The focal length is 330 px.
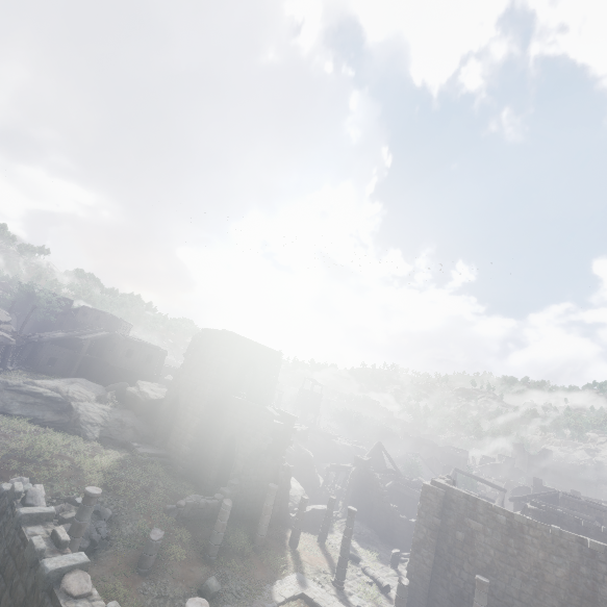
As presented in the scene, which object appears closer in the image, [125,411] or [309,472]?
[125,411]

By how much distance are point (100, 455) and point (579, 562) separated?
2614cm

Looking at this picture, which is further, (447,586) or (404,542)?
(404,542)

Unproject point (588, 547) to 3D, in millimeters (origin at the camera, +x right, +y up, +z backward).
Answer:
(13385, -11474, -16156)

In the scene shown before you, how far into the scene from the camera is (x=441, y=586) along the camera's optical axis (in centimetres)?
1877

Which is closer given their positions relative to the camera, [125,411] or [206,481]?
[206,481]

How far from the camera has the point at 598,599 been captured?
50.7 feet

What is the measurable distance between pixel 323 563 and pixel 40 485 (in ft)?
58.9

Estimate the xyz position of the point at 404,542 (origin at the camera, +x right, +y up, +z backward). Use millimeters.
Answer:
(8501, -20272, -28893)

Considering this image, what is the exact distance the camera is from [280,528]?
2363cm

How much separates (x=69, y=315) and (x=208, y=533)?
62.0 meters

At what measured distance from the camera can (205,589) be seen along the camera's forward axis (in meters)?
14.3

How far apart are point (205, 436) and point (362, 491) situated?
55.5ft

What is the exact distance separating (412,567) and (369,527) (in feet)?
36.1

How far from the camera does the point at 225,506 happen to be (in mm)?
17053

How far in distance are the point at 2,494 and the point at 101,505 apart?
821 centimetres

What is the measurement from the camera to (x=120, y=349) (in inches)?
1369

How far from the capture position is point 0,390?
2224cm

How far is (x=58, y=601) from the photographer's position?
6.31 metres

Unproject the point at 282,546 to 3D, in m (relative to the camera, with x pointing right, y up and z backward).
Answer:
(-1.30, -14.96, -20.99)

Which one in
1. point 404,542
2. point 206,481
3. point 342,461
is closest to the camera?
point 206,481

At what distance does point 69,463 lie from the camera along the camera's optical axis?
17.9m

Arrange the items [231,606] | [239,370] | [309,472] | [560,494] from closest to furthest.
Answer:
1. [231,606]
2. [239,370]
3. [309,472]
4. [560,494]
